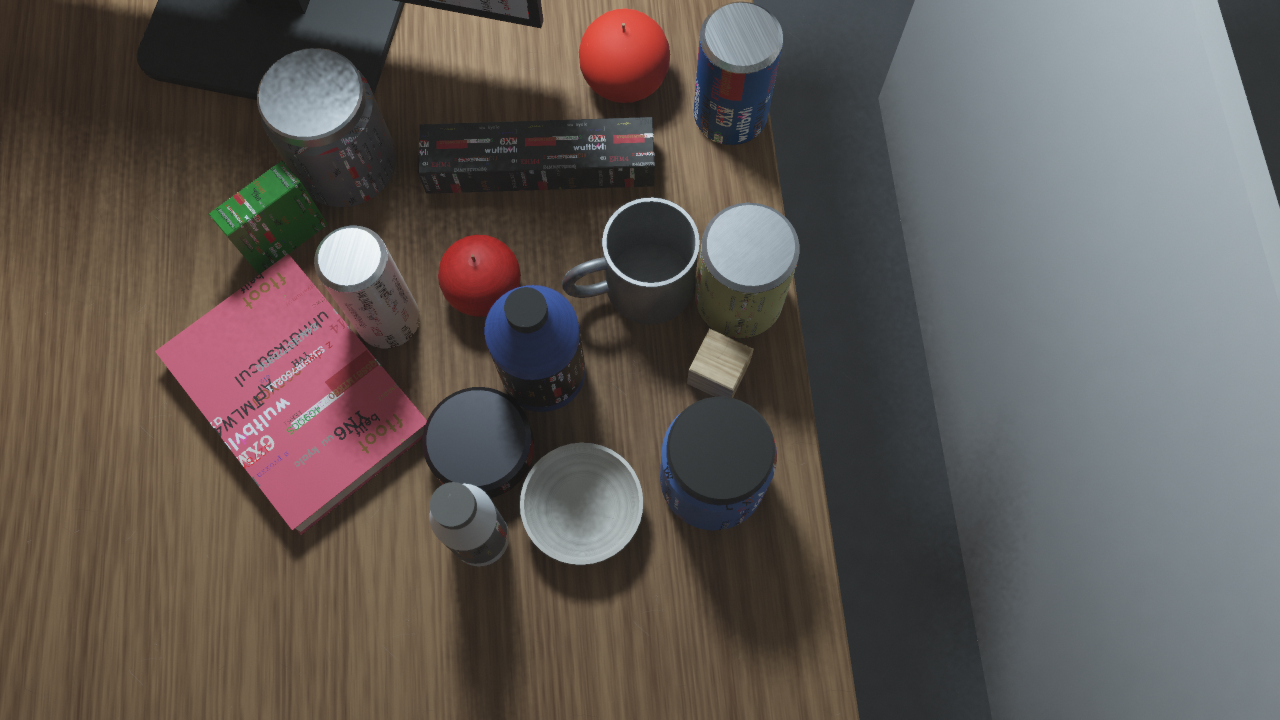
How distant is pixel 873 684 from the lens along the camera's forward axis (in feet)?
4.98

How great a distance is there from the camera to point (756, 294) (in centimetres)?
83.5

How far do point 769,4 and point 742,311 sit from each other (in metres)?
1.14

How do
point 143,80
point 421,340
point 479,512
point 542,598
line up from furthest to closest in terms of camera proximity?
point 143,80, point 421,340, point 542,598, point 479,512

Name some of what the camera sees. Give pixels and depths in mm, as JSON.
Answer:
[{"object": "bottle", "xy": [536, 347], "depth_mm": 802}, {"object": "can", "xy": [479, 440], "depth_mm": 870}]

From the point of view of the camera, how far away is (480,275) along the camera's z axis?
34.89 inches

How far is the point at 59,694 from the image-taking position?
845 mm

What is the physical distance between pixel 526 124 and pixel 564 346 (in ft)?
0.78

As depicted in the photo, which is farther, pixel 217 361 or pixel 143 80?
pixel 143 80

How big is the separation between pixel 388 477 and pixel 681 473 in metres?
0.25

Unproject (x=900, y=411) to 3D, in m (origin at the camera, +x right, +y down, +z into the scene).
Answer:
(0.381, 0.075, 1.637)

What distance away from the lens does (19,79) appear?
1.01 meters

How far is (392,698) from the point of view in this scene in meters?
0.84

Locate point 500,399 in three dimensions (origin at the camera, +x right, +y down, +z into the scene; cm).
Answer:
(-11.0, 3.1, 88.0)

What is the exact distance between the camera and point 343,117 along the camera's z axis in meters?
0.87

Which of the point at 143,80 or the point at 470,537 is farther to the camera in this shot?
the point at 143,80

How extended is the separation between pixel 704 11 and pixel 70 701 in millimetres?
780

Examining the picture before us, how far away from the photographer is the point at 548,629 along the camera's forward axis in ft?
2.82
